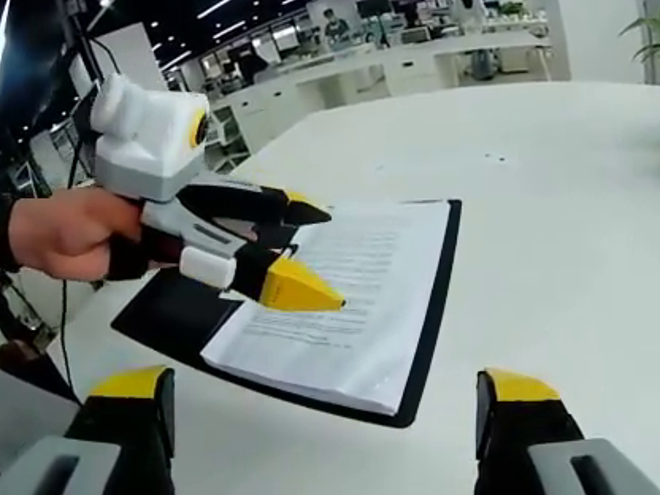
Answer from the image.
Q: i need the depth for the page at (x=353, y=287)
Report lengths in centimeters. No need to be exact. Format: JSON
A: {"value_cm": 36}
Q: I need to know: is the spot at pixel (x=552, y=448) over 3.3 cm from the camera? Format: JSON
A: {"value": true}
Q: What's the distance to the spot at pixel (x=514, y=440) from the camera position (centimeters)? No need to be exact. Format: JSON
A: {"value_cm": 9}
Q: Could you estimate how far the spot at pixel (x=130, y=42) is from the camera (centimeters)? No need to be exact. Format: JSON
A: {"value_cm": 357}
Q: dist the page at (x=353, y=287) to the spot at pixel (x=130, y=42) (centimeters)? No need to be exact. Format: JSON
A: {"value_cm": 527}
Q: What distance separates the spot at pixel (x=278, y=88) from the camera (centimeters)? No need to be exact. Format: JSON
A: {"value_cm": 267}
